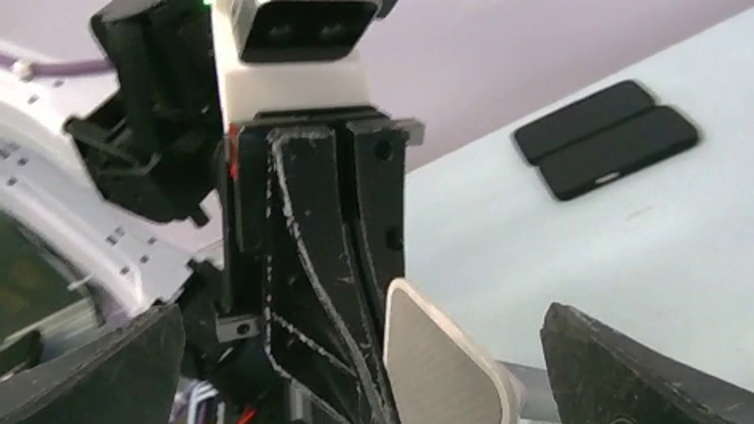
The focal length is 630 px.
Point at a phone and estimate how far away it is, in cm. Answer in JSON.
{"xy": [657, 133], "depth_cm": 62.4}
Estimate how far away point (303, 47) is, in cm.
22.3
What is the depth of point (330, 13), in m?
0.21
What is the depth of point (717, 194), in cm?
54.3
